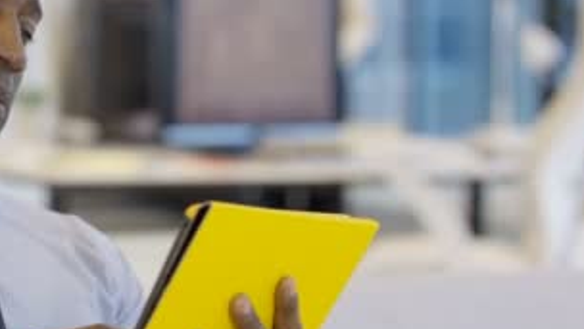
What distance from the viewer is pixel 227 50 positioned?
3707mm

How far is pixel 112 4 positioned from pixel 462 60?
537 centimetres

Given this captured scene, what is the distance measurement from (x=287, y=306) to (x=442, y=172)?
260 cm

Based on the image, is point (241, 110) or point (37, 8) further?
point (241, 110)

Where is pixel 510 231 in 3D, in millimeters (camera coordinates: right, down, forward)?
(915, 282, 6022)

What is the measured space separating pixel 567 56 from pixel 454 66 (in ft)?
3.20

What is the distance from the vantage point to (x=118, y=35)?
13.3 ft

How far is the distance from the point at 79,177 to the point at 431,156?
1.01 metres

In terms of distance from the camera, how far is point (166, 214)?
374 centimetres

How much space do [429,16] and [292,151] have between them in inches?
215

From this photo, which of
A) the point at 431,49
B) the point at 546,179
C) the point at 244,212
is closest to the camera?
the point at 244,212

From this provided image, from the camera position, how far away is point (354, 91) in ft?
28.9

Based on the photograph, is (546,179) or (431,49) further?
(431,49)

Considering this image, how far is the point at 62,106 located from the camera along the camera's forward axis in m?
4.32

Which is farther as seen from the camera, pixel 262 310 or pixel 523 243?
pixel 523 243

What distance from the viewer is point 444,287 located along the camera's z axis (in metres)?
1.77

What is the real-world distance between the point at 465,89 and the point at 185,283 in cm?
826

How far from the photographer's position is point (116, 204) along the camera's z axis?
3893mm

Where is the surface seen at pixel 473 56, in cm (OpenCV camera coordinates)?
(116, -69, 913)

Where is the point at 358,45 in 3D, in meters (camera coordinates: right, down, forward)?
(0.22, -0.40, 4.71)

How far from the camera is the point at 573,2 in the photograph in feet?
28.1

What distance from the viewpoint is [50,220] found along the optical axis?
4.66 feet

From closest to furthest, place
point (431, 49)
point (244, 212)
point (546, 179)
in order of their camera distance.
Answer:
point (244, 212)
point (546, 179)
point (431, 49)
